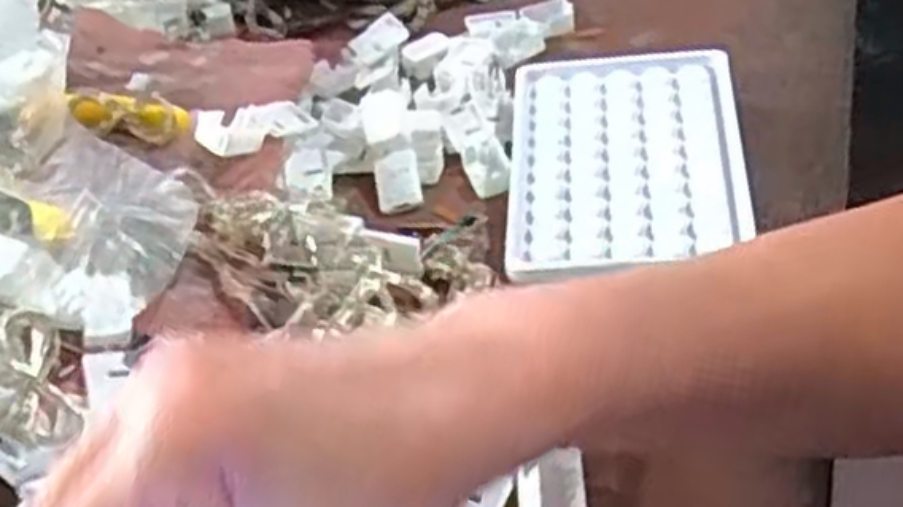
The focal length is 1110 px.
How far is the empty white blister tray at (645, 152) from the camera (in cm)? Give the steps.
Endpoints: (509, 175), (748, 174)
Physical size ≈ 10.1 cm
Size in the image = √((748 - 509)² + (175 - 174)²) = 239 px
Distance from the camera = focal length · physical size / size in the image = 1110 · 10.1 / 239 = 46.9 cm
